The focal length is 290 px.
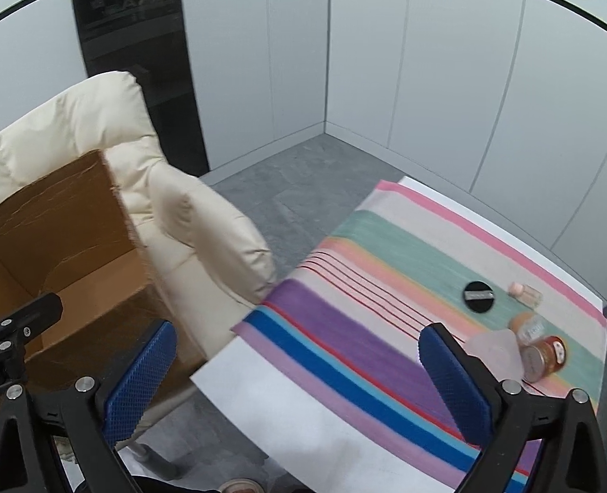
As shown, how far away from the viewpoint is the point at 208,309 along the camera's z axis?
427 millimetres

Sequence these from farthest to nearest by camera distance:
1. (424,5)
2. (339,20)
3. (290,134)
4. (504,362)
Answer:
(290,134), (339,20), (424,5), (504,362)

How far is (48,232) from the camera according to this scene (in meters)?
0.343

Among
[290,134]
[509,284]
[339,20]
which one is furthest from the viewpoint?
[290,134]

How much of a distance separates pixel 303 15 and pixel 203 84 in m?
0.576

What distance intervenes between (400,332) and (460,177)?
1062 millimetres

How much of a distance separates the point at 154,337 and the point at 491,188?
1314mm

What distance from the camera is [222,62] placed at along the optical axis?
940 mm

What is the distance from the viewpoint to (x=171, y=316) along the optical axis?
0.234 meters

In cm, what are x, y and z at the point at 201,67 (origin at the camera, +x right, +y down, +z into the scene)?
(-37.9, -67.4, 89.6)

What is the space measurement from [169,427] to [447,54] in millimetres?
1570

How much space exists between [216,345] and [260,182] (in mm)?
1014

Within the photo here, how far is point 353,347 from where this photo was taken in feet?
1.119

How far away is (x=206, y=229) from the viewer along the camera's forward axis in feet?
1.339

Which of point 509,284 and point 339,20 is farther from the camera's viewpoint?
point 339,20

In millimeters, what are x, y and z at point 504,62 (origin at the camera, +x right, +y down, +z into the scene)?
(731, -654, 698)

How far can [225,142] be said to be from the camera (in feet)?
3.932

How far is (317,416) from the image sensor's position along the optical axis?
28.5 centimetres

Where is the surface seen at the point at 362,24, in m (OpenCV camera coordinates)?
(0.278, -1.006, 1.023)

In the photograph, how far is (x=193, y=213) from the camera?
0.420 meters

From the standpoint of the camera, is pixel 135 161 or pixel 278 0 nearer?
pixel 135 161

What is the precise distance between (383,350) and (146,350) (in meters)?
0.312

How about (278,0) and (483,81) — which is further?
(278,0)
